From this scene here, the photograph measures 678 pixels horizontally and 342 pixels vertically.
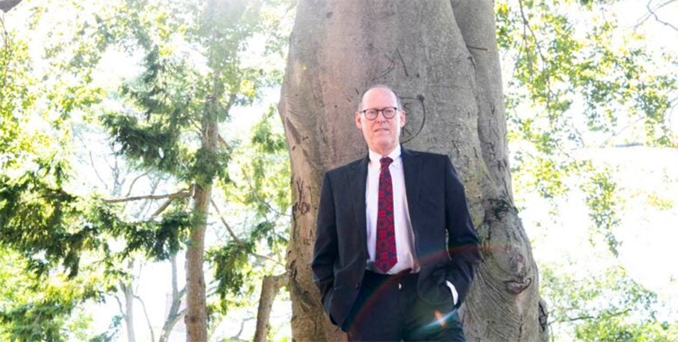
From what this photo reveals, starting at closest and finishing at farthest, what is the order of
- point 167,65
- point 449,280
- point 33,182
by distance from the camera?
point 449,280 < point 33,182 < point 167,65

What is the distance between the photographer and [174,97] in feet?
41.8

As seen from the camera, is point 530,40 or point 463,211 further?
point 530,40

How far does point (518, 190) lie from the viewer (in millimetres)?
13234

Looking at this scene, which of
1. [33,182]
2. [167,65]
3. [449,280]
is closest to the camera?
[449,280]

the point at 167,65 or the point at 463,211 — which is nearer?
the point at 463,211

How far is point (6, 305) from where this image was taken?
55.7 feet

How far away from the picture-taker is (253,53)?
1440 centimetres

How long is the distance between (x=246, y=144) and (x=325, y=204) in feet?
40.5

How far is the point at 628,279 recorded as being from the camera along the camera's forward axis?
18609 millimetres

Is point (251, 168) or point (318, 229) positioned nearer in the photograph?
point (318, 229)

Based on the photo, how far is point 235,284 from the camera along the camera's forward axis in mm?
13195

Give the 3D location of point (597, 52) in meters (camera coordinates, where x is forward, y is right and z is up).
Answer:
(11.30, 3.65, 1.68)

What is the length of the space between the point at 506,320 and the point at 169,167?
9305mm

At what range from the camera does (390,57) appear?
4.46 meters

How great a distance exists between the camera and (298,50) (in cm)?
468

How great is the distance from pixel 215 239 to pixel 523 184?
905cm

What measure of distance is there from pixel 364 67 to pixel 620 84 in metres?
7.72

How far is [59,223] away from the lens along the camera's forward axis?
10750 mm

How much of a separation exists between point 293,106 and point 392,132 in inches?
59.1

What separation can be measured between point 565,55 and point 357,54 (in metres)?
7.00

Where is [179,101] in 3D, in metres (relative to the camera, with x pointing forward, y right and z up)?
(12.77, -2.55, 1.11)

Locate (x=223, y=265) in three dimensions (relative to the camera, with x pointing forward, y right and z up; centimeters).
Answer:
(1303, -188, -153)
